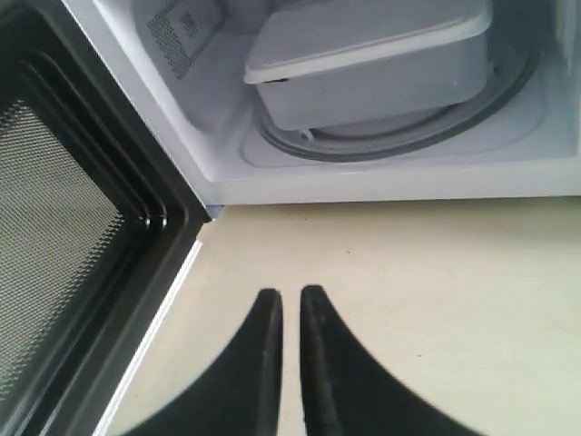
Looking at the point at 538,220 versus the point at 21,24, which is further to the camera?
the point at 538,220

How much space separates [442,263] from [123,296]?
236mm

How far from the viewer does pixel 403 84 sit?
0.326 meters

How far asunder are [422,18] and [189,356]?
299 mm

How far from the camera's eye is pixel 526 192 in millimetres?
308

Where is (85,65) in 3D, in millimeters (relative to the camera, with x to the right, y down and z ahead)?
(-135, -89, 300)

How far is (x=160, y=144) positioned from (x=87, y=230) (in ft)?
0.288

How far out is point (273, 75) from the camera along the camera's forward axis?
0.340m

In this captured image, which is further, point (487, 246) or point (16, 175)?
point (487, 246)

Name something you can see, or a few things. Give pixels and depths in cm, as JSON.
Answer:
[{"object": "white plastic container", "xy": [372, 68], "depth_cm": 32.1}]

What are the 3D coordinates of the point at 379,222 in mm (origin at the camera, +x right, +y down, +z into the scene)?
(75, 20, 373)

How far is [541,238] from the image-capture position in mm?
311

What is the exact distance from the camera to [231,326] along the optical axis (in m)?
0.349

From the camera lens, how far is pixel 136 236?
361 mm

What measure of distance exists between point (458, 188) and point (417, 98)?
7.3 centimetres

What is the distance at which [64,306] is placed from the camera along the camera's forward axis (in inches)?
11.98

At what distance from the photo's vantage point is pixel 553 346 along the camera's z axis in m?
0.260

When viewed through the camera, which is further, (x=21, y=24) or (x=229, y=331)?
(x=229, y=331)
